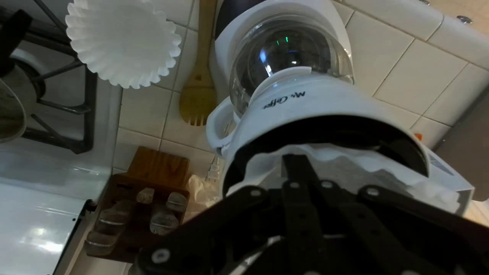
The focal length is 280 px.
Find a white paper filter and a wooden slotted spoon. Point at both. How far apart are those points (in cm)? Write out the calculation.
White paper filter: pixel (355, 168), depth ≈ 15.6 cm
Wooden slotted spoon: pixel (198, 91), depth ≈ 48.8 cm
Gap in the image plane ≈ 17.5 cm
Depth gap = 48.8 − 15.6 = 33.2 cm
Total distance = √(gap in the image plane² + depth gap²) = √(17.5² + 33.2²) = 37.5 cm
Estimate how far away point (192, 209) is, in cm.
64.5
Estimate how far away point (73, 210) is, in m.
0.501
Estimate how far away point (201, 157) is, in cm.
59.5
